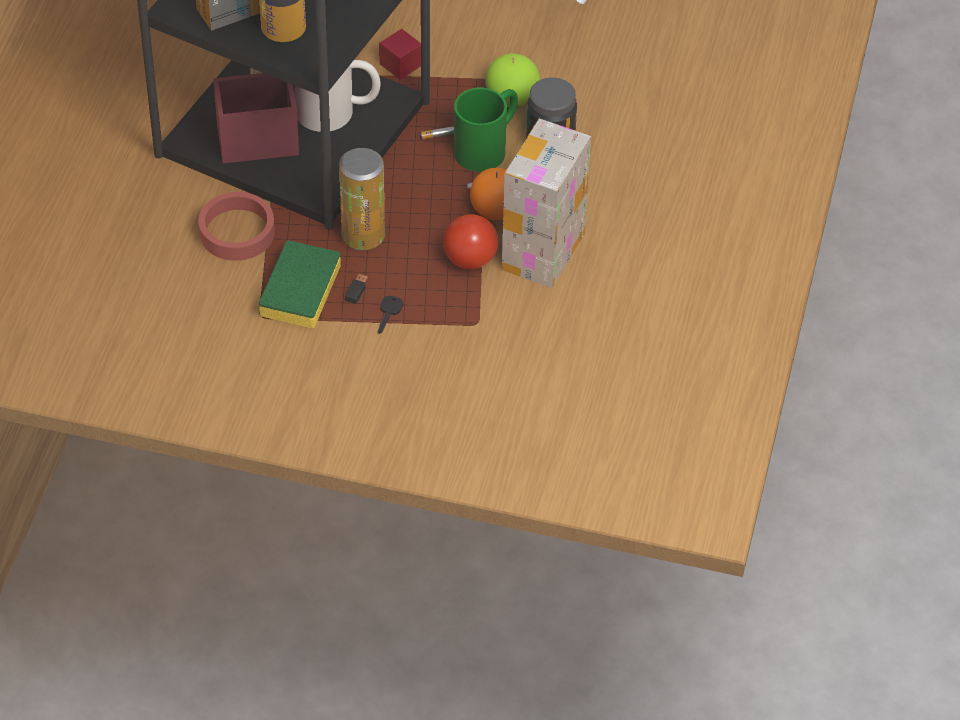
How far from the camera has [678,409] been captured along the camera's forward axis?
10.741 feet

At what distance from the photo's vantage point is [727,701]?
12.898 ft

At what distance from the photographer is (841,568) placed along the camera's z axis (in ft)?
13.38

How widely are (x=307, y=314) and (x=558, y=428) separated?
333 mm

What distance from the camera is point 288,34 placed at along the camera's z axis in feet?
10.80

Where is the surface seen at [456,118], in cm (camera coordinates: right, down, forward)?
(-2.9, -29.9, 346.1)

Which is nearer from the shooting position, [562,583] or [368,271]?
[368,271]

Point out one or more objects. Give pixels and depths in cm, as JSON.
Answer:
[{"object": "cube", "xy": [400, 54], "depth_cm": 358.1}]

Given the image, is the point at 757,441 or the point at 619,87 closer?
the point at 757,441

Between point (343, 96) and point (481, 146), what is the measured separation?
185mm

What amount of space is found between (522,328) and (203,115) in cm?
52.2

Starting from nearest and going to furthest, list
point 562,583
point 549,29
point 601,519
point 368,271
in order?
1. point 601,519
2. point 368,271
3. point 549,29
4. point 562,583

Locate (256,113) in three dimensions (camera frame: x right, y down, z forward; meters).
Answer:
(-0.275, -0.303, 3.432)

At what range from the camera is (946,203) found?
4536mm

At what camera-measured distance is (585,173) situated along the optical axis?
3347 mm

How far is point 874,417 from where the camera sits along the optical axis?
4.26 m

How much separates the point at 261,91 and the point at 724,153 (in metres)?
0.59

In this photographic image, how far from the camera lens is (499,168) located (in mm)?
3436
